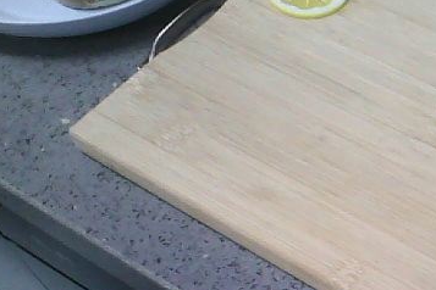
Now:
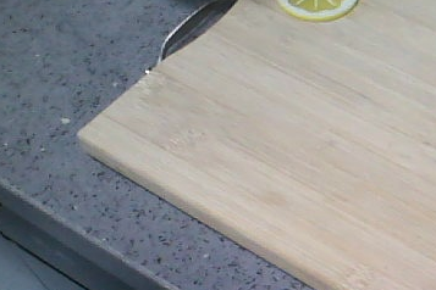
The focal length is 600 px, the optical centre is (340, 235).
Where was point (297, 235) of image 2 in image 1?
[287, 230]
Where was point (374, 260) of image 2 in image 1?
[364, 253]
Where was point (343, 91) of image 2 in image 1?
[334, 88]
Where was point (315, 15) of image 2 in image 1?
[306, 12]
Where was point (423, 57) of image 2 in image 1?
[413, 54]
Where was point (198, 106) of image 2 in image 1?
[190, 103]
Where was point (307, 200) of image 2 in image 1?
[297, 195]
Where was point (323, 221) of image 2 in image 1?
[313, 215]
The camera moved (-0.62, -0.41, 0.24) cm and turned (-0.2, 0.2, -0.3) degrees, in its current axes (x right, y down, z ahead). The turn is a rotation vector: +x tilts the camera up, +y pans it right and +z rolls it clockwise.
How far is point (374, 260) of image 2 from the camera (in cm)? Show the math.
Same point in image 1: (364, 253)
Lens distortion: small
Without the rotation = (364, 253) rotated by (0.2, -0.2, 0.3) degrees = (362, 251)
Disparity in x = 362 - 374 = -12 px
Pixels from centre = 362 - 340 = 22 px
Depth = (focal length * move right - pixels from centre * move ahead) / disparity = (600 * (-0.62) - 22 * 0.24) / (-12) = (-372 - 5.28) / (-12) = -377.28 / (-12) = 31.4 cm
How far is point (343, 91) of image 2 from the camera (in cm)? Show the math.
Same point in image 1: (334, 88)
Lens distortion: small
Without the rotation = (334, 88) rotated by (0.2, -0.2, 0.3) degrees = (333, 86)
Disparity in x = 333 - 343 = -10 px
Pixels from centre = 333 - 340 = -7 px
Depth = (focal length * move right - pixels from centre * move ahead) / disparity = (600 * (-0.62) - (-7) * 0.24) / (-10) = (-372 - (-1.68)) / (-10) = -370.32 / (-10) = 37.0 cm
